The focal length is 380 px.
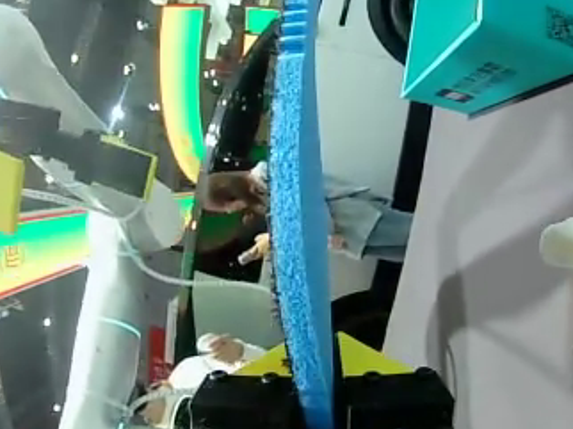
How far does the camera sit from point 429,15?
627mm

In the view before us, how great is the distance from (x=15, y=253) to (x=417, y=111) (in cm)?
575.3

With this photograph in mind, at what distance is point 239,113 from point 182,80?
156.99 inches

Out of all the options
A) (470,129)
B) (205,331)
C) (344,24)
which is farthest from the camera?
(205,331)

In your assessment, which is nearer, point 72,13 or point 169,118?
point 72,13

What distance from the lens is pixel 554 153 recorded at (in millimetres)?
348

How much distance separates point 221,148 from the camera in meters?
2.66

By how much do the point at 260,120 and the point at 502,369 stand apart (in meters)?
2.57

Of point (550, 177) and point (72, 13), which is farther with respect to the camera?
point (72, 13)

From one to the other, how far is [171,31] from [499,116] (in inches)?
263.46

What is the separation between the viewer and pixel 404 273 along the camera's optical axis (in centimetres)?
92.2

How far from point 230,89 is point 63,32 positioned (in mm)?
4141

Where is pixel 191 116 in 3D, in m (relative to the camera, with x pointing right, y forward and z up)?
(-1.629, 6.104, 1.635)

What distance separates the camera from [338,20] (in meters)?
2.45

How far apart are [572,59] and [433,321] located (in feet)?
1.71

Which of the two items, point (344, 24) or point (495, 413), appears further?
point (344, 24)

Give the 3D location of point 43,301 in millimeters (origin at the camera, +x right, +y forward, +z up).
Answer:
(-4087, 5254, -1475)

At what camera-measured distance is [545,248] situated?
0.399 feet

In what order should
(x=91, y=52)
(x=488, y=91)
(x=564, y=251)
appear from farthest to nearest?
1. (x=91, y=52)
2. (x=488, y=91)
3. (x=564, y=251)

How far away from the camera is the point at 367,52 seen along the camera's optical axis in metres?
2.47

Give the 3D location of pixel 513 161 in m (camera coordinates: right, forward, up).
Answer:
(0.311, 0.449, 0.072)

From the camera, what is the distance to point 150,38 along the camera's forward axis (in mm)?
6071

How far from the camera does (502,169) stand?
0.48 m
